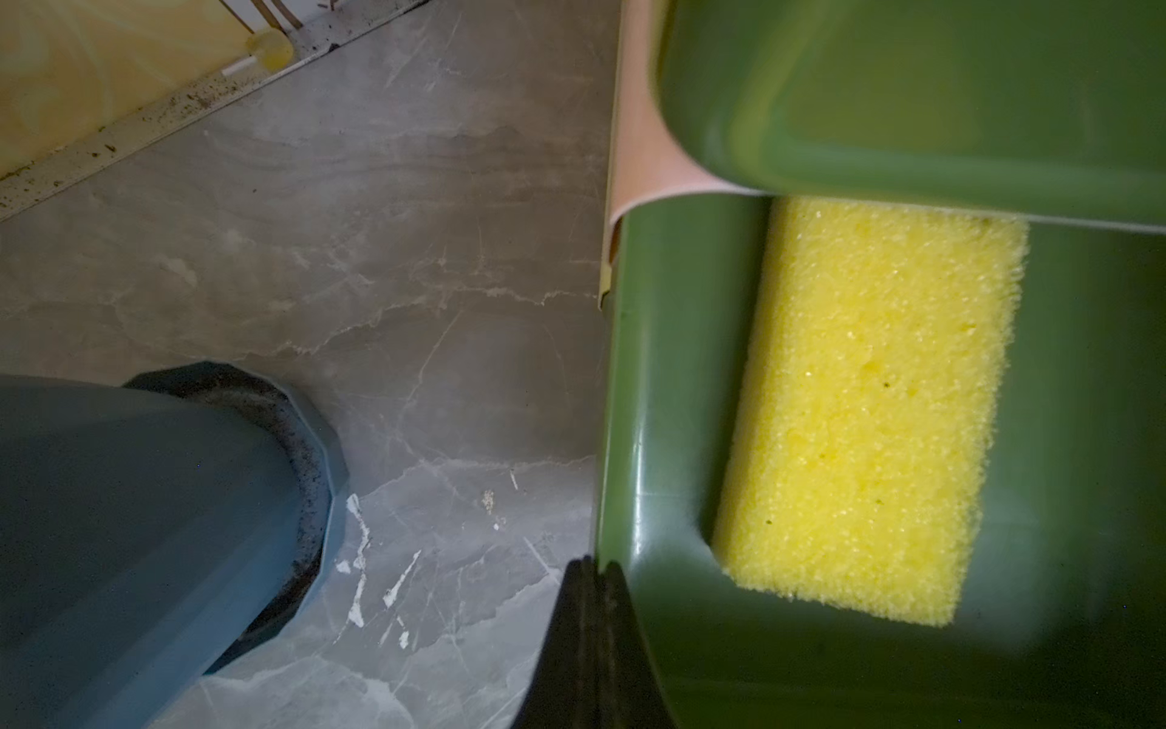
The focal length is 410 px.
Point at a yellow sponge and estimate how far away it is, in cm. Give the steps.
Pixel: (870, 410)
Opposite edges: (743, 381), (992, 427)
Size in pixels = √((992 - 743)² + (427 - 381)²) = 253 px
Real size ≈ 7.6 cm
Depth = focal length · real size / size in pixels = 410 · 7.6 / 253 = 12.3 cm
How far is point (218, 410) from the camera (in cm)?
18.7
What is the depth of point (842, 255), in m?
0.12
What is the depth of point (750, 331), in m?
0.14
